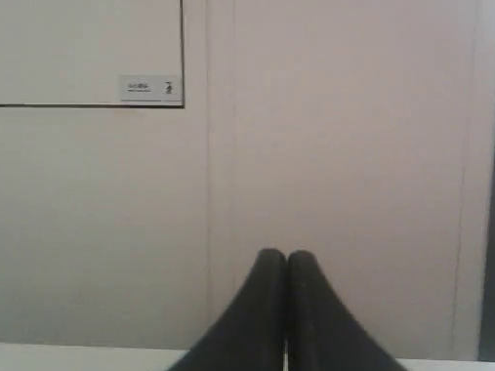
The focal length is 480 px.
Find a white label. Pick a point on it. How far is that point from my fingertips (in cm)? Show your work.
Where the fingertips would meet: at (282, 285), depth ~ 12.0 cm
White label: at (137, 89), depth ~ 82.8 cm
Forward = object depth - fingertip depth = 82.8 - 12.0 = 70.8 cm
Right of the fingertips ~ -25.3 cm
Down from the fingertips ~ -14.9 cm
Straight-line distance = sqrt(forward**2 + right**2 + down**2) = sqrt(70.8**2 + (-25.3)**2 + (-14.9)**2) = 76.6 cm
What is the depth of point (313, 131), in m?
0.817
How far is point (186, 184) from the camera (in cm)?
84.5
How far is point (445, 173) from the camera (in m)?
0.821
